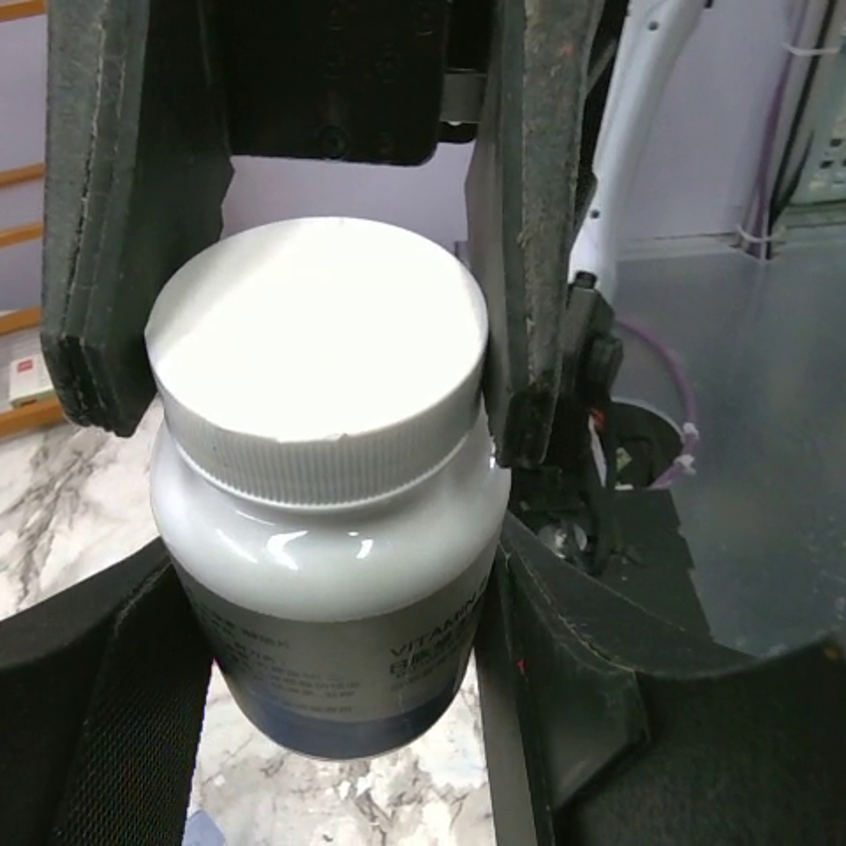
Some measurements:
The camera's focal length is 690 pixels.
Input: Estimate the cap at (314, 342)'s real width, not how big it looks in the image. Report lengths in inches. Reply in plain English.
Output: The width across the cap at (314, 342) works out to 1.4 inches.
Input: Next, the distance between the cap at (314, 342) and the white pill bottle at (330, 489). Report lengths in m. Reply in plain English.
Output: The estimated distance from the white pill bottle at (330, 489) to the cap at (314, 342) is 0.016 metres.
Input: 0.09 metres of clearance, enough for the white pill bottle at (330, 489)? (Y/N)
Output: Y
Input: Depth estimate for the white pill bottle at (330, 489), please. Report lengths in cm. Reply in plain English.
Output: The depth of the white pill bottle at (330, 489) is 7.1 centimetres.
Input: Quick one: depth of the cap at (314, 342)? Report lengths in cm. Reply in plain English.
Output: From the lens, the cap at (314, 342) is about 7.4 centimetres away.
